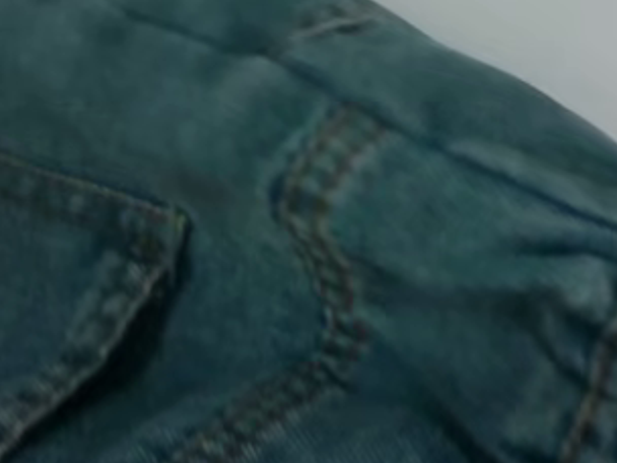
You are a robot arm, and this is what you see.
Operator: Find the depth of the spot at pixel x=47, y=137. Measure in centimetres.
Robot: Depth: 27.4 centimetres.
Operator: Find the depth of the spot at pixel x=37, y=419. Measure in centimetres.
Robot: About 24.6 centimetres.
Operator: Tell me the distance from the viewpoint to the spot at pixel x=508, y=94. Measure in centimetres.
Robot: The depth is 25.2 centimetres.
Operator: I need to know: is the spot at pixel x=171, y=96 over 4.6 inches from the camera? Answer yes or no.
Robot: yes
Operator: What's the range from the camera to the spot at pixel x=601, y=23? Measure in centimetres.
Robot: 28.1 centimetres or so.
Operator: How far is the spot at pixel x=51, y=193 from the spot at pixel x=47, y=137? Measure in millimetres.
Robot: Just about 14 millimetres.
